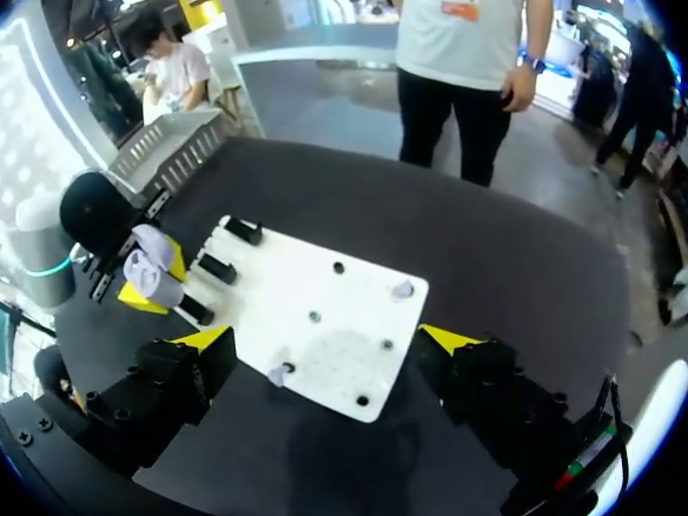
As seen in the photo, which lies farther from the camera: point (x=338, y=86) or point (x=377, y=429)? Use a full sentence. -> Depth comparison of point (x=338, y=86) and point (x=377, y=429): the farther is point (x=338, y=86).
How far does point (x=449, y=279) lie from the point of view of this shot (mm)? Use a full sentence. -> From the look of it, point (x=449, y=279) is 259 mm from the camera.
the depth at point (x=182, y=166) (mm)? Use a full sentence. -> Relative to the camera, point (x=182, y=166) sits at a depth of 381 mm.
